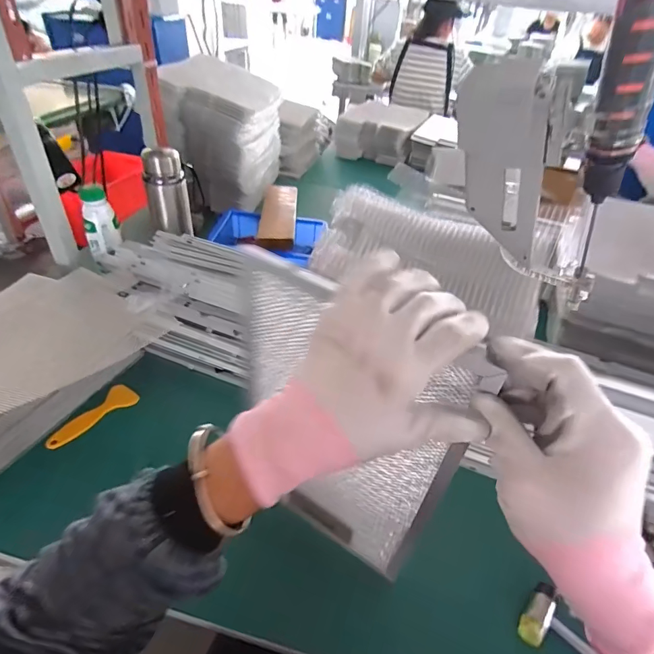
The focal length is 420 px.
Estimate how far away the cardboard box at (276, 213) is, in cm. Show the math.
Endpoints: (279, 185), (273, 249)
Real span: about 15.2 cm
Span in the image = sqrt((279 - 273)^2 + (249 - 185)^2) = 64 px
Distance = focal length * real span / span in the image = 420 * 15.2 / 64 = 99.8 cm
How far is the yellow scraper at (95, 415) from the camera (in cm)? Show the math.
Endpoints: (44, 445), (136, 392)
Real span: about 15.6 cm
Span in the image = sqrt((136 - 44)^2 + (445 - 392)^2) = 106 px
Distance = focal length * real span / span in the image = 420 * 15.6 / 106 = 61.8 cm
